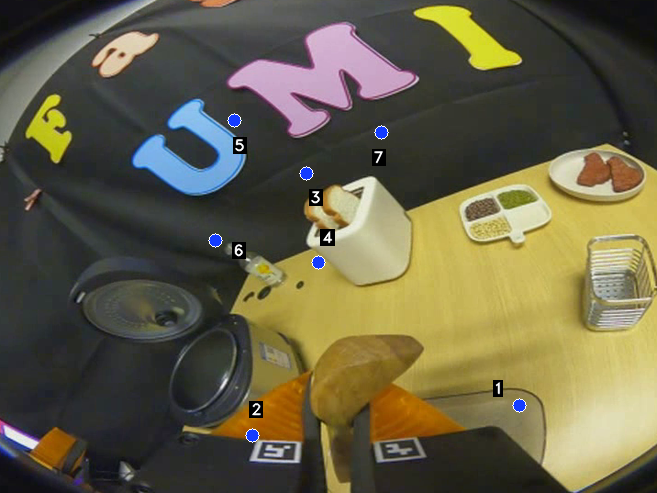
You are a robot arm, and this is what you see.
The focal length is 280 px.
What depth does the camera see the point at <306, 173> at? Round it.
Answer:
Around 67 cm
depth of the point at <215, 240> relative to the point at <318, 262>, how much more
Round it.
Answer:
Around 13 cm
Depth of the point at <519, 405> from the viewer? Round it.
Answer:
Around 19 cm
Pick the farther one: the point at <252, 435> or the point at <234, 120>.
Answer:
The point at <234, 120>
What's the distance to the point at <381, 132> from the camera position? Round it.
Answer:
Around 58 cm
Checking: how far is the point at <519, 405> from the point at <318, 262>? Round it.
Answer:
Around 58 cm
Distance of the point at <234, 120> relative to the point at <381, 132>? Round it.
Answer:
Around 34 cm
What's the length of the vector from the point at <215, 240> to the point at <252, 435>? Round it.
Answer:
Around 84 cm
